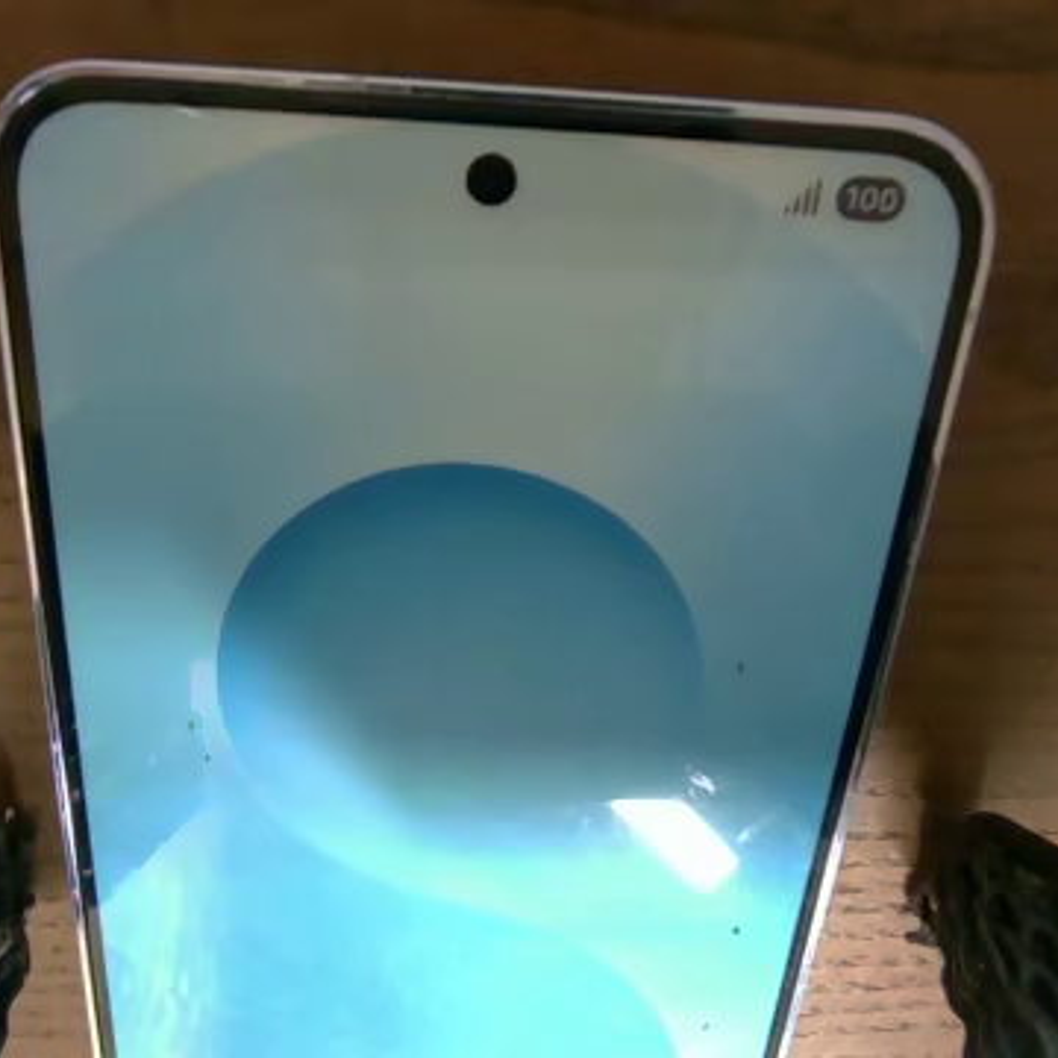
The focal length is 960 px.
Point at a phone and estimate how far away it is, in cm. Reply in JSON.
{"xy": [486, 357], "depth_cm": 7.4}
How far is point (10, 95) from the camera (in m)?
0.070
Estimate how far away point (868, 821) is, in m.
0.095
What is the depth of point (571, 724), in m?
0.085
